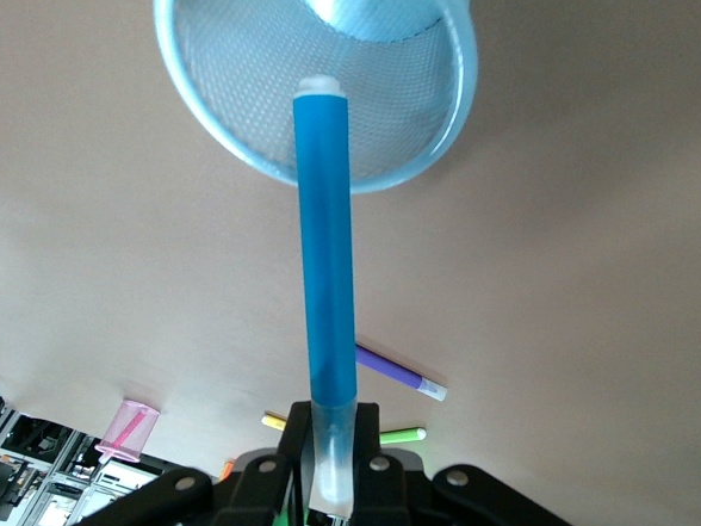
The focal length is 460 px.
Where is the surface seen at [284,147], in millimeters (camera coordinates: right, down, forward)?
(-24, -42, 166)

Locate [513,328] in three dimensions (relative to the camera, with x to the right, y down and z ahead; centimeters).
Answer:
(13.8, 5.5, 38.6)

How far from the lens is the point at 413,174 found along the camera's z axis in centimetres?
15.0

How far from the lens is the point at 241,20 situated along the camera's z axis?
16.4 cm

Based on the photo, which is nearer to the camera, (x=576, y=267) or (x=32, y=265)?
(x=576, y=267)

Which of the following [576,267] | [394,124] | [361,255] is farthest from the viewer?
[361,255]

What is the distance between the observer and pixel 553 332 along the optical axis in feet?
1.232

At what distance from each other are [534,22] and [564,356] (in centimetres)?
30.1

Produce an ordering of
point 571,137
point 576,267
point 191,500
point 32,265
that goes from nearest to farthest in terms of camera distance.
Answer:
1. point 191,500
2. point 571,137
3. point 576,267
4. point 32,265

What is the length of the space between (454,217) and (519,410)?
325mm

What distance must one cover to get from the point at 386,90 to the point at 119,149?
8.86 inches

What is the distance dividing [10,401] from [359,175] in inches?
62.34

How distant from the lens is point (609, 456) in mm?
571

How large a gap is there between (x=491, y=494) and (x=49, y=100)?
0.343 metres

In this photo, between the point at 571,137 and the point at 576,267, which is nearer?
the point at 571,137

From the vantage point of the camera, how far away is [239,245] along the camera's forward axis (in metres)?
0.387

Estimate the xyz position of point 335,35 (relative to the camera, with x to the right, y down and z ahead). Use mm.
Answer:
(-7, -103, 206)

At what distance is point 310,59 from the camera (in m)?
0.192

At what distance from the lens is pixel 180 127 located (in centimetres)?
29.3

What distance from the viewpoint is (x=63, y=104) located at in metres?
0.302

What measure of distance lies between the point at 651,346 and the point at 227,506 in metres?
0.371

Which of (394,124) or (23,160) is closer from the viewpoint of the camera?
(394,124)

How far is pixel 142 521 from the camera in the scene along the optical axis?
3.82 inches
